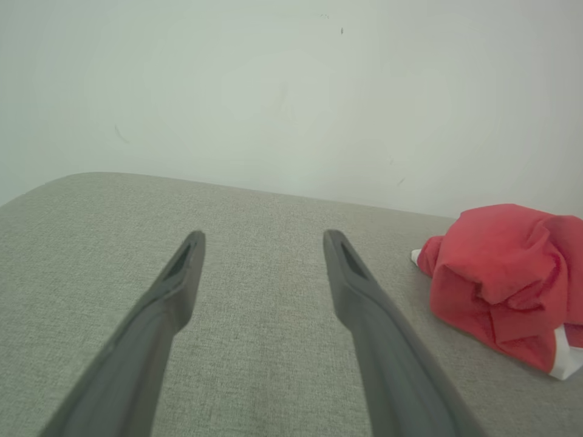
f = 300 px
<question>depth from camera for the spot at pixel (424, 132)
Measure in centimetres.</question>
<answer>The spot at pixel (424, 132) sits about 59.0 cm away.</answer>
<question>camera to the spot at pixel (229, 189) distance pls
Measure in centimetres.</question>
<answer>It's about 45.0 cm away.</answer>
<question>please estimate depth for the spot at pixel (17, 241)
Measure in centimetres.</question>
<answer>Approximately 26.2 cm.</answer>
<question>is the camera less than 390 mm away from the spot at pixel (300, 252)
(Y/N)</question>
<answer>Y</answer>
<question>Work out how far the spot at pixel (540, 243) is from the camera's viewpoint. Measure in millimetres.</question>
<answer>The spot at pixel (540, 243) sits about 225 mm away.</answer>
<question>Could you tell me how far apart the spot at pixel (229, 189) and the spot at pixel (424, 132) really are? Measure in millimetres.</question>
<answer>~394 mm</answer>
